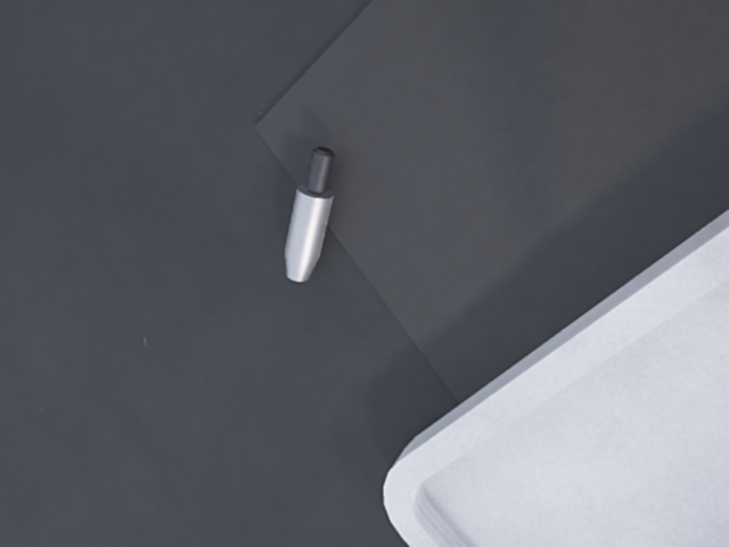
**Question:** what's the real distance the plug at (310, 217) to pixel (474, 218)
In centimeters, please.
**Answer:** approx. 4.0 centimeters

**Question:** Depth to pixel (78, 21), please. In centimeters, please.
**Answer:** approx. 18.1 centimeters

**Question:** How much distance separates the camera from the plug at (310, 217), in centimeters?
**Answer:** approx. 15.6 centimeters

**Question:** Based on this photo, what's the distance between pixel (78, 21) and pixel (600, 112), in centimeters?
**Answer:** approx. 14.5 centimeters

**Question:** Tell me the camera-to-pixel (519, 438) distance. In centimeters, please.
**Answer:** approx. 15.7 centimeters

